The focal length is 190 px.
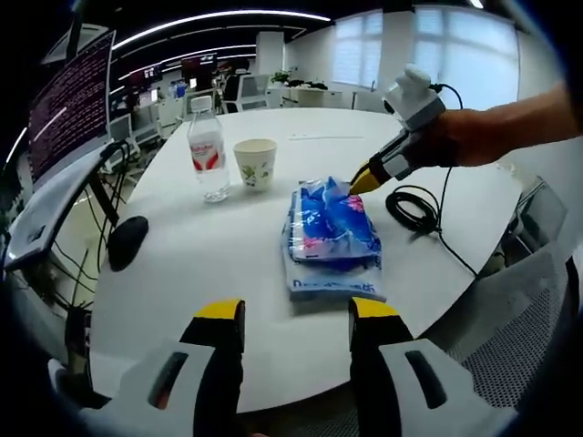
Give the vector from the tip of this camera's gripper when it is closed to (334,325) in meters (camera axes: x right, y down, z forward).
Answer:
(0.040, 0.058, 0.044)

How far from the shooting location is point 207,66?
7.269 feet

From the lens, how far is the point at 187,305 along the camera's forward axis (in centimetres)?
17.1

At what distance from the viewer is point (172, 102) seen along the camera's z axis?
3.38 metres

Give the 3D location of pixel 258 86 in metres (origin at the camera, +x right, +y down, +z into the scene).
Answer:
(-0.500, -1.683, 2.041)

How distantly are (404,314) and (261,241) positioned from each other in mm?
200

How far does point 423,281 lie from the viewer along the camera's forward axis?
0.664ft

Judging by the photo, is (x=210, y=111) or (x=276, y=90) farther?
(x=276, y=90)

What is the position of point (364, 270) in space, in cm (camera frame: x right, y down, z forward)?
(7.9, 6.2, 20.8)

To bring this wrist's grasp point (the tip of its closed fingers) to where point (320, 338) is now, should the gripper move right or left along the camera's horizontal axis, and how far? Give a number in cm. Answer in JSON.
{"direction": "right", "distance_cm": 2.5}

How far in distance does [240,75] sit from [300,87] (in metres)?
1.34

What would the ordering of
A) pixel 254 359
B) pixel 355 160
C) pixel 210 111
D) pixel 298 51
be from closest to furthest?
pixel 254 359
pixel 210 111
pixel 355 160
pixel 298 51

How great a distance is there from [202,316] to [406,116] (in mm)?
266

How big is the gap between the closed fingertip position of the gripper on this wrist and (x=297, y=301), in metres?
0.07

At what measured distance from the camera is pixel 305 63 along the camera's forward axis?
4.09 meters

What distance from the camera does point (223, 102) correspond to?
2108 mm

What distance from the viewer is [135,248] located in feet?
0.69

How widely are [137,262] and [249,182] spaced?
0.23m

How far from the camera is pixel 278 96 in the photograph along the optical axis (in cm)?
288.9

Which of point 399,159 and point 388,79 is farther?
point 388,79

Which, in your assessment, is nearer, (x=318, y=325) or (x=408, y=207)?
(x=318, y=325)

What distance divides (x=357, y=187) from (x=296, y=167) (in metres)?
0.18

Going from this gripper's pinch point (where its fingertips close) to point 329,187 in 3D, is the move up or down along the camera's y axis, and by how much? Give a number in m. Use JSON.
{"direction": "up", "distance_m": 0.095}

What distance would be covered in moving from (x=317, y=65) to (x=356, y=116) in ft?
14.03

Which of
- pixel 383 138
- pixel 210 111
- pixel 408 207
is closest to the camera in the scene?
pixel 210 111

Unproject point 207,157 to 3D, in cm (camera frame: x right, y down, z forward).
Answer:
(-13.3, -8.9, 25.4)

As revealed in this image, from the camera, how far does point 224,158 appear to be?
11.05 inches
